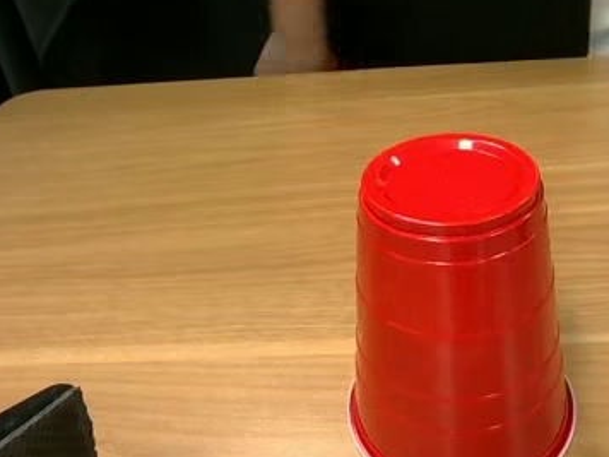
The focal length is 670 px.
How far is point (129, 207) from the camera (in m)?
0.44
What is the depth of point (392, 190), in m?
0.22
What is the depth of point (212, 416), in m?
0.29
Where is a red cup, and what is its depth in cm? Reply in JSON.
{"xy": [461, 401], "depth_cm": 23.0}
